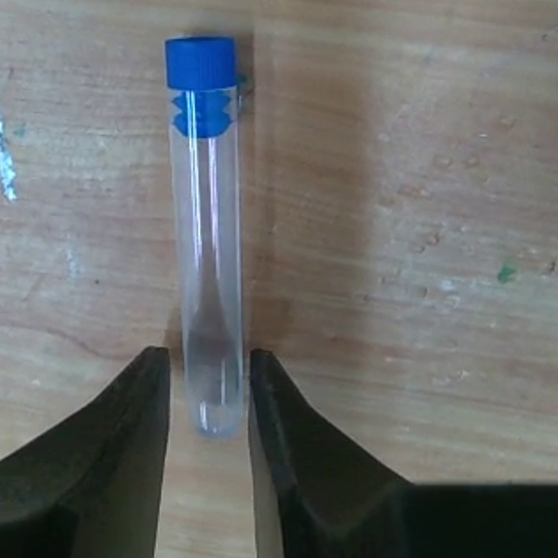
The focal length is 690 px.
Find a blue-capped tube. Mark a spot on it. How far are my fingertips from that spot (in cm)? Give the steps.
Where the fingertips would meet: pixel (207, 366), depth ≈ 14.9 cm
Blue-capped tube: pixel (201, 62), depth ≈ 12.3 cm
Forward = object depth − fingertip depth = 12.3 − 14.9 = -2.6 cm
Right of the fingertips ≈ 0.0 cm
Down from the fingertips ≈ -5.7 cm
Total distance = √(forward² + right² + down²) = √((-2.6)² + 0.0² + (-5.7)²) = 6.3 cm
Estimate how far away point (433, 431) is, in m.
0.16
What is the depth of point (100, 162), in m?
0.14
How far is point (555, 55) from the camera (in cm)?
12.7
